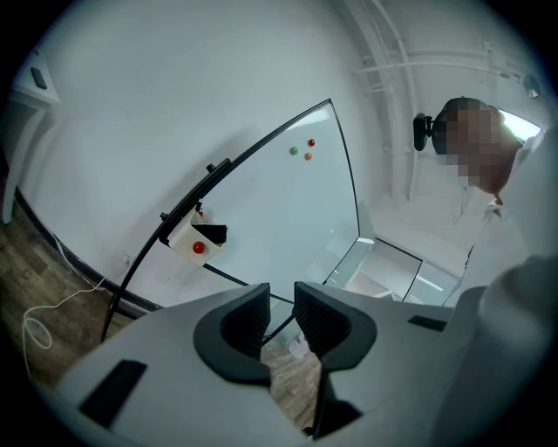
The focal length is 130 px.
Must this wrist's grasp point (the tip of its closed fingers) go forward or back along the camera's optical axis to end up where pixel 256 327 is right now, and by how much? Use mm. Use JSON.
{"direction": "back", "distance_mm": 25}

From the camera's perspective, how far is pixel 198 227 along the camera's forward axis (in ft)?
0.992

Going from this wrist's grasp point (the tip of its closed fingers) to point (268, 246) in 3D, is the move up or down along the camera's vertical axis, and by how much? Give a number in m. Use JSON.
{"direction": "down", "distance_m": 0.060}

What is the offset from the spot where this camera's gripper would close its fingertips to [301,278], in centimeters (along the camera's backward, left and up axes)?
(-73.3, -13.3, -34.1)

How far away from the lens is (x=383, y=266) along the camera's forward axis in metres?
2.226

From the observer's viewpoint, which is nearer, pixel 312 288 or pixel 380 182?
pixel 312 288

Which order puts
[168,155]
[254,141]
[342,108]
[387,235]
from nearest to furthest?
[168,155] < [254,141] < [342,108] < [387,235]

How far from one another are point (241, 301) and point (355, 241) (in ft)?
4.431

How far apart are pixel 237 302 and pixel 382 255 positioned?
3.033m

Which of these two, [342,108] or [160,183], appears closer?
[160,183]

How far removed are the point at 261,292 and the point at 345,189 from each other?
827 mm

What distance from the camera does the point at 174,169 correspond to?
1.715ft

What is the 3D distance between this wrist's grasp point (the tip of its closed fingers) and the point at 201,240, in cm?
28.1

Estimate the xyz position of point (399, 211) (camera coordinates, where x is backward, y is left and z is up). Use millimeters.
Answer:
(-1940, -2210, 171)

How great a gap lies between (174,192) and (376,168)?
2.479m

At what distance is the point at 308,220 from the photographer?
0.658 m

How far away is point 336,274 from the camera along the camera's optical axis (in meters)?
1.566

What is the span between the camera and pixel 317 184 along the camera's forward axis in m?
0.605

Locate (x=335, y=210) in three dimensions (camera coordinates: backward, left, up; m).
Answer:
(-0.772, -0.337, 0.062)

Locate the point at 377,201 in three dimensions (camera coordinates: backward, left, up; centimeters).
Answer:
(-214.2, -182.2, 37.2)

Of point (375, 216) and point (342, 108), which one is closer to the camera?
point (342, 108)

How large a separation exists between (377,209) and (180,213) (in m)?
2.854

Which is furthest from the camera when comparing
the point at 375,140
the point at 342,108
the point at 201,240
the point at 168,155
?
the point at 375,140

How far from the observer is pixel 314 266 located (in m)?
0.880

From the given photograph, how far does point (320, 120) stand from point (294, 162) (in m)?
0.245

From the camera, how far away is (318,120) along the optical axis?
476 mm

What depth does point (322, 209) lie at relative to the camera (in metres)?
0.690
